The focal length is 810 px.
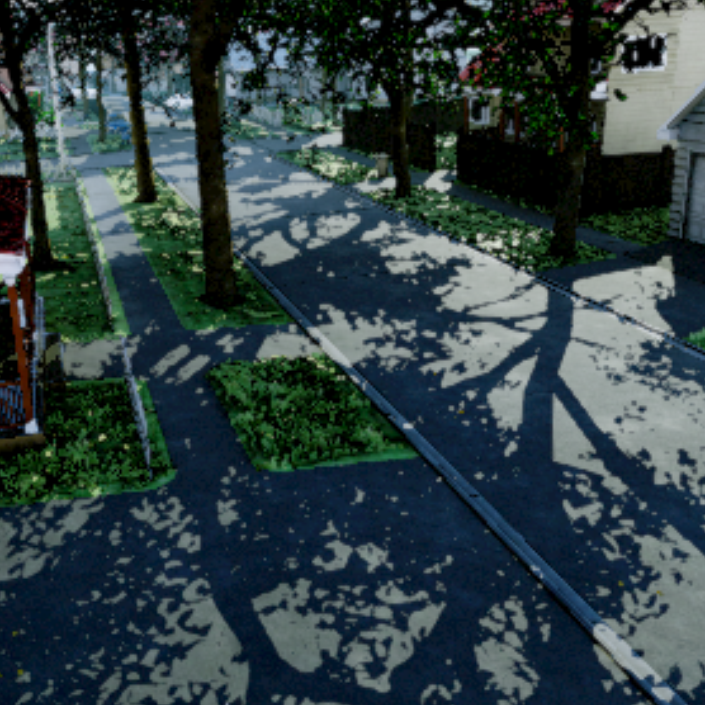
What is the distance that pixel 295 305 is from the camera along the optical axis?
21133 millimetres

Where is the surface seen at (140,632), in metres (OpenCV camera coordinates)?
(-2.53, 3.25, 9.50)

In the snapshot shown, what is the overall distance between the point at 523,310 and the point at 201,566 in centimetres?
1217

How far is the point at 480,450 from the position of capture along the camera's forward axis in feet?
46.6

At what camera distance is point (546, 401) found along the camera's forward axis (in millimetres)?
15929

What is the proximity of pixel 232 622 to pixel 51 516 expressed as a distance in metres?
3.45

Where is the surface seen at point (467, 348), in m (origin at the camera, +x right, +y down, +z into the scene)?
(2.30, -0.16, 18.32)

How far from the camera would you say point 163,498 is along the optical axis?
12212 millimetres

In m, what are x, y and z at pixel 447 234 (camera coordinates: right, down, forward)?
(2.91, -4.00, 27.67)

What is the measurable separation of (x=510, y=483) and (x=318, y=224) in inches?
706

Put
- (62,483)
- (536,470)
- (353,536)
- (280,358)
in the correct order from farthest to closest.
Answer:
(280,358)
(536,470)
(62,483)
(353,536)

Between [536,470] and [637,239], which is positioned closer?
[536,470]

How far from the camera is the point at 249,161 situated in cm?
4434

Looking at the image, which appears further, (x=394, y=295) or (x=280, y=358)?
(x=394, y=295)

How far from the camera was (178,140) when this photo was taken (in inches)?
2135

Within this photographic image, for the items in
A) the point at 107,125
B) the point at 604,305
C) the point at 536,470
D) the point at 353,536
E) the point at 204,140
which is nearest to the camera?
the point at 353,536

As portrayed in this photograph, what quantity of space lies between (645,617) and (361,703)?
372cm

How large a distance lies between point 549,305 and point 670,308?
2597mm

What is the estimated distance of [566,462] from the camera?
13.9 m

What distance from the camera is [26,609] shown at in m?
9.64

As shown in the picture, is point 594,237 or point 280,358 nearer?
point 280,358

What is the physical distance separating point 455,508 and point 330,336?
7331mm

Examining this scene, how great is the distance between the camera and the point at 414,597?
34.5ft
